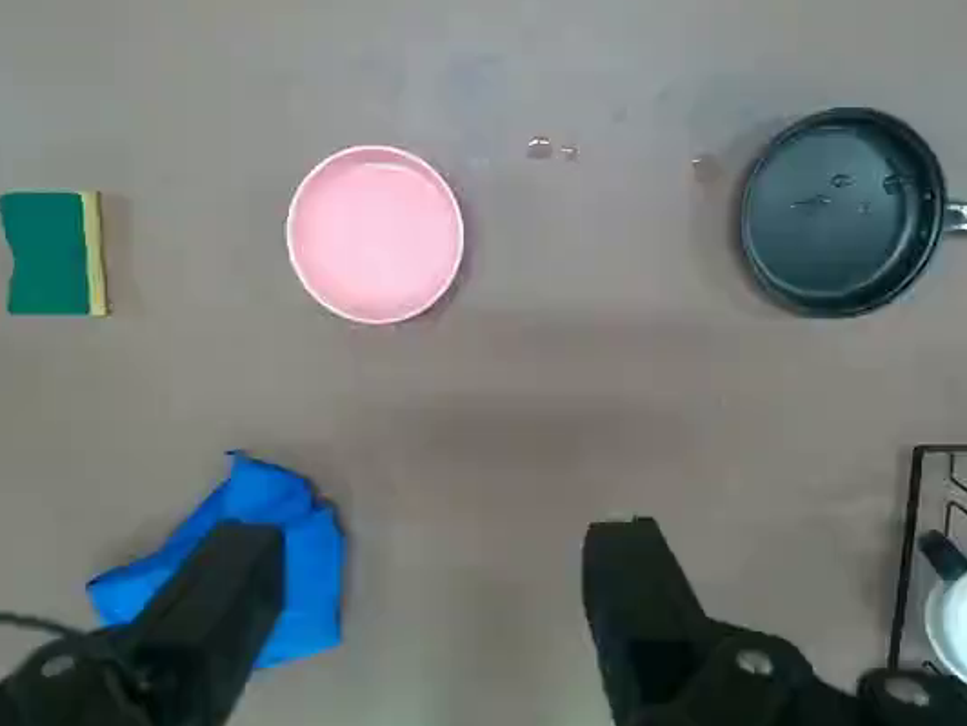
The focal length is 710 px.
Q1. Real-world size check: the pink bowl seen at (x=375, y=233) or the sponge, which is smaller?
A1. The sponge

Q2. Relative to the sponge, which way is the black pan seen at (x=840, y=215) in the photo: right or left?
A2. Right

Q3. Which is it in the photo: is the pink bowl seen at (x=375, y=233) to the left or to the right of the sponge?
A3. Right

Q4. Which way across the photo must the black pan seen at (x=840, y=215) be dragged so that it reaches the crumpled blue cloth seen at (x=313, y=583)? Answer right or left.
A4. Left

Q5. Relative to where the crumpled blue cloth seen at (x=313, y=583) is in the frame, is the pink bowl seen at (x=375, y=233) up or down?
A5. Up

